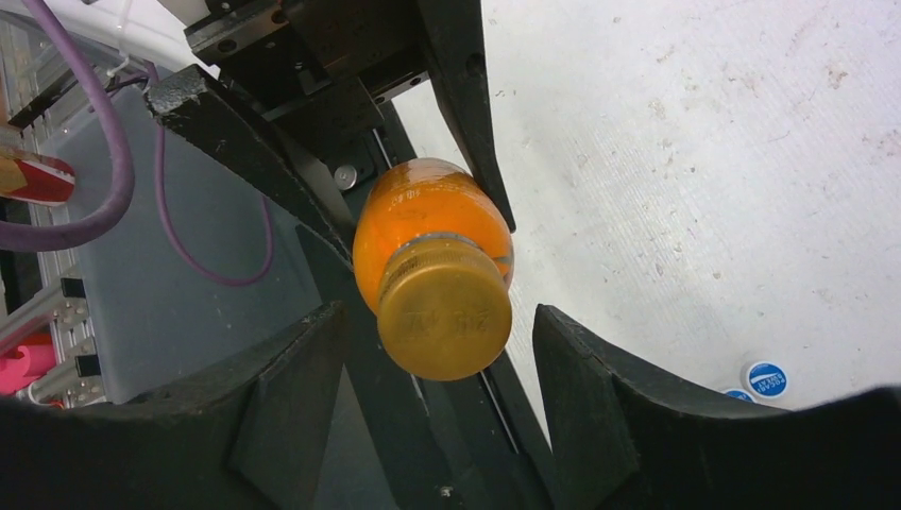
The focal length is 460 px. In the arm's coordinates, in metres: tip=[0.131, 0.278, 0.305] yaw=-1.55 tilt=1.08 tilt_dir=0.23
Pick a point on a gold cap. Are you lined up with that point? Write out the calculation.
Gold cap: pixel (445, 310)
Spot straight below the gripper: (437, 310)
Gap right in the image ≈ 0.010 m
Gap up in the image ≈ -0.001 m
Image right, in the arm's axes = (cos(yaw), sin(yaw)) = (cos(-1.55), sin(-1.55)) = (0.021, -1.000)
Image up, in the arm's axes = (-sin(yaw), cos(yaw)) = (1.000, 0.021)
Move = gap right * image right + gap up * image up = 0.010 * (0.021, -1.000) + (-0.001) * (1.000, 0.021) = (-0.001, -0.010) m
Goal = tip + move = (0.131, 0.278) + (-0.001, -0.010) = (0.130, 0.268) m
Length of the move = sqrt((-0.001)^2 + (-0.010)^2) = 0.010 m
Lined up (within 0.02 m)? 0.010 < 0.02, so yes
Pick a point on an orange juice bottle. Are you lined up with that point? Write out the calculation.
Orange juice bottle: pixel (432, 243)
Spot straight below the gripper: (437, 310)
Gap right in the image ≈ 0.004 m
Gap up in the image ≈ 0.020 m
Image right, in the arm's axes = (cos(yaw), sin(yaw)) = (cos(-1.55), sin(-1.55)) = (0.021, -1.000)
Image up, in the arm's axes = (-sin(yaw), cos(yaw)) = (1.000, 0.021)
Move = gap right * image right + gap up * image up = 0.004 * (0.021, -1.000) + 0.020 * (1.000, 0.021) = (0.020, -0.004) m
Goal = tip + move = (0.131, 0.278) + (0.020, -0.004) = (0.151, 0.274) m
Length of the move = sqrt(0.020^2 + (-0.004)^2) = 0.02040 m
Lined up (within 0.02 m)? 0.02040 >= 0.02, so no
